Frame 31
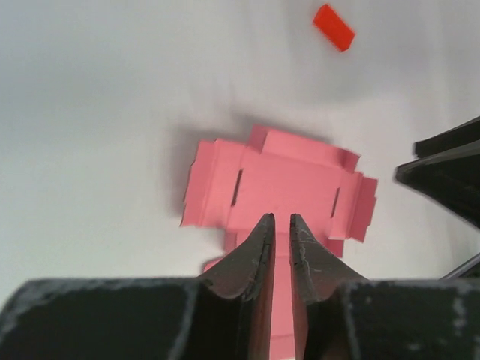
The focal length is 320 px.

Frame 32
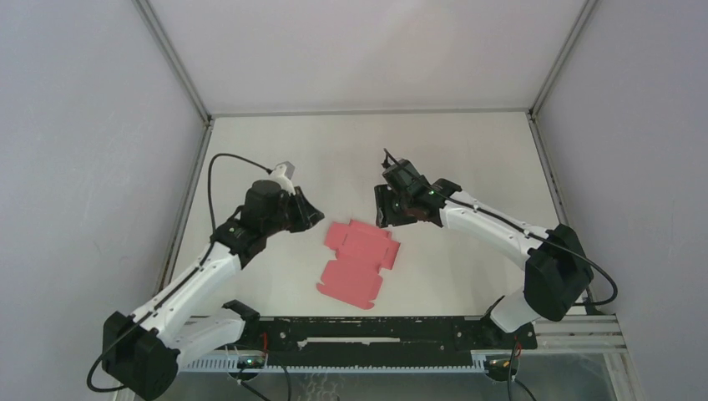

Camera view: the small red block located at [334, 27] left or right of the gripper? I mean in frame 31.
Right.
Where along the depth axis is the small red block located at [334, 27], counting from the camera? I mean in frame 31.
358 mm.
